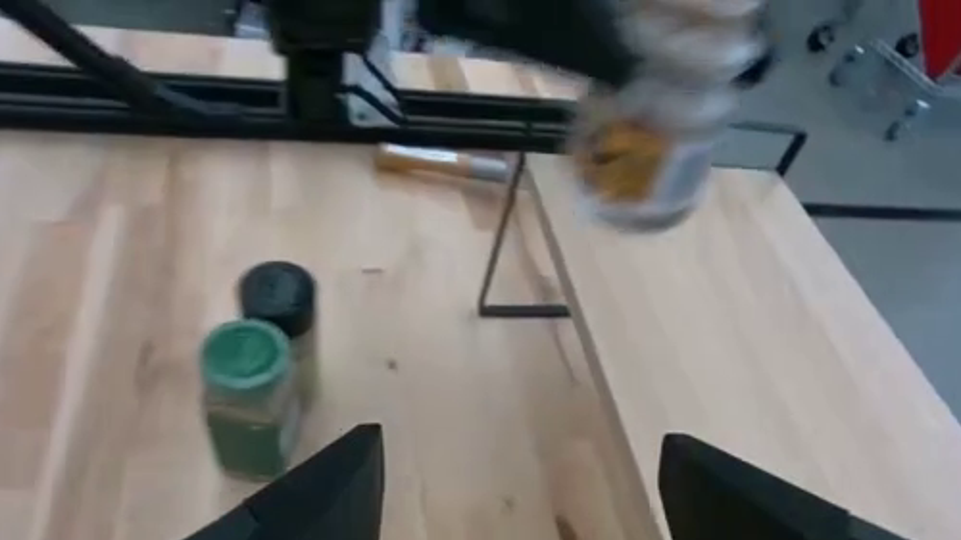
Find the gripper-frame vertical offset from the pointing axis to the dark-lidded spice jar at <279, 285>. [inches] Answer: down 1.3in
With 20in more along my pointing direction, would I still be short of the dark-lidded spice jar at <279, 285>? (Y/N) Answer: N
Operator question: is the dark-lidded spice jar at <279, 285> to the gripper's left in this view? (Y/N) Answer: Y
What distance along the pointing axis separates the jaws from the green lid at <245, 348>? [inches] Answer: 8.0in
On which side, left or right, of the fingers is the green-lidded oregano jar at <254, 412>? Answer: left
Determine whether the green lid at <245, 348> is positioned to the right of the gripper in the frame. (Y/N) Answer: N
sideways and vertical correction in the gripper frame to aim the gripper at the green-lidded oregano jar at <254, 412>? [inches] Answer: left 4.7in / down 3.4in
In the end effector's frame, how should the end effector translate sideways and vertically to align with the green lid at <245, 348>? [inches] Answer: left 4.9in / down 2.2in
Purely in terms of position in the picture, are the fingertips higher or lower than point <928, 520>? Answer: higher
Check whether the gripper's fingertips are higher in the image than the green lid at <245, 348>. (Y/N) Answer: N
